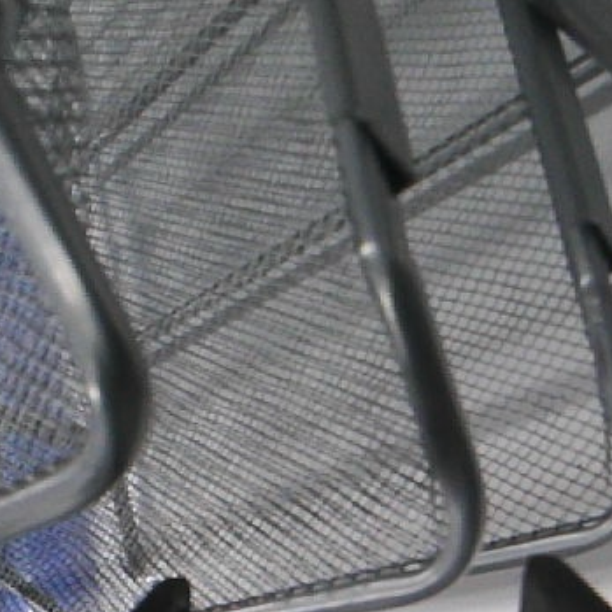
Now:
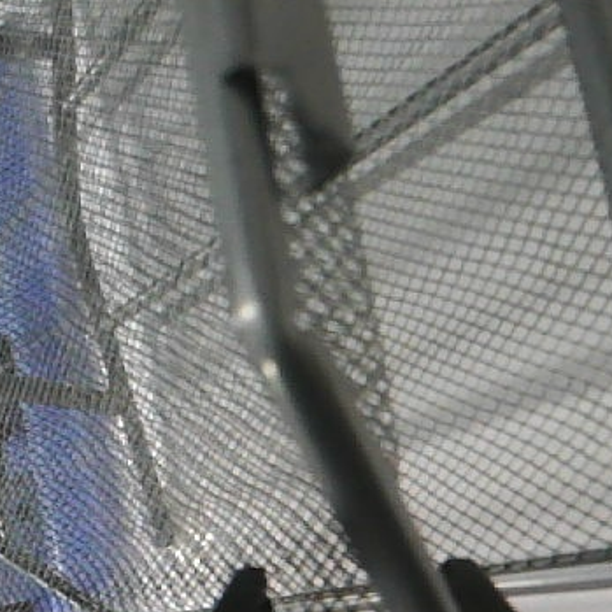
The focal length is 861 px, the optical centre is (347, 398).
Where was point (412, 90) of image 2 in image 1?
hidden
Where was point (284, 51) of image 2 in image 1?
[371, 113]
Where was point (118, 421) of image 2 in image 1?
hidden
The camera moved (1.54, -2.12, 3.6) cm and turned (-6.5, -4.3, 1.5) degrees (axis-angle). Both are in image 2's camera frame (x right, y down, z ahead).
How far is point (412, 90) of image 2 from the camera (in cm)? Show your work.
Same point in image 1: hidden, so can't triangulate
Depth by eye ~ 23.0 cm
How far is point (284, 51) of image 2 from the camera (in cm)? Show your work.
Same point in image 1: (371, 113)
Lens distortion: small
Corrected for the turn = (371, 113) rotated by (6.5, 4.3, -1.5) degrees = (429, -3)
Disparity in x = 429 - 284 = 145 px
Pixels from centre = 429 - 347 = 82 px
Depth = (focal length * move right - pixels from centre * move ahead) / disparity = (861 * 1.54 - 82 * 3.6) / 145 = (1325.94 - 295.2) / 145 = 1030.74 / 145 = 7.1 cm
